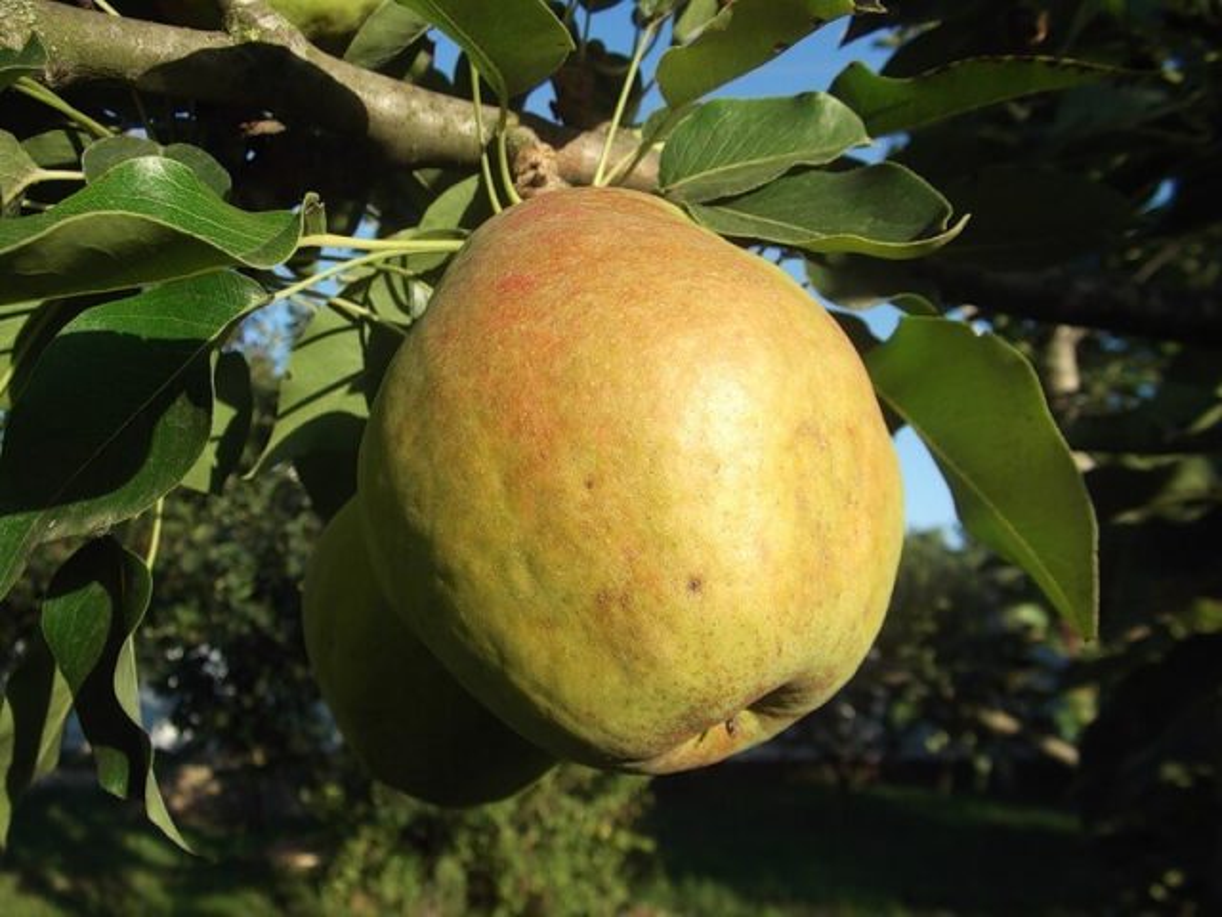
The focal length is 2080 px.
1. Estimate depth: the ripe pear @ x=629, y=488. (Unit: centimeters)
30.7 cm.
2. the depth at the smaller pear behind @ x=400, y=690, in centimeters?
39.0 cm.
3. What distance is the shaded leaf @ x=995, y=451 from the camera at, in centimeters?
35.2 cm.
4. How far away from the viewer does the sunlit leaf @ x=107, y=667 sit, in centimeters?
36.0 cm.
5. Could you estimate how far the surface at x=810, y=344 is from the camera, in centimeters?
32.8 cm.
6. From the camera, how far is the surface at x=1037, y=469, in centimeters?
34.6 cm.
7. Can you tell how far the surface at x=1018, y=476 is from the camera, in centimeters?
35.0 cm.
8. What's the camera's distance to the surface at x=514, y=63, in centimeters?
36.9 cm.
